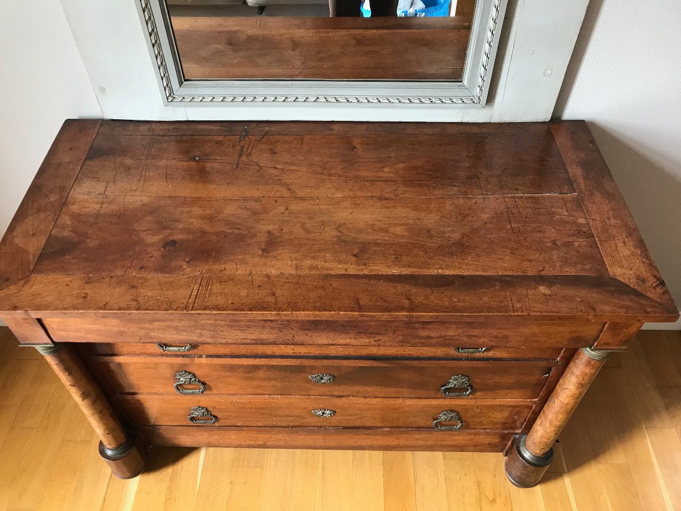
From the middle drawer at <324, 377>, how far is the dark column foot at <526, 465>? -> ~1.9 feet.
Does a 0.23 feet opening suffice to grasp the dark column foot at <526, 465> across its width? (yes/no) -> No.
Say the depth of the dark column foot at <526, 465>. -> ~6.2 feet.
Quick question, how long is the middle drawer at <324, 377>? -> ~3.2 feet.
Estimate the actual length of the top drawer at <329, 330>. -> ~3.6 feet.
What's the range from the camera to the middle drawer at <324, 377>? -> ~5.6 feet.
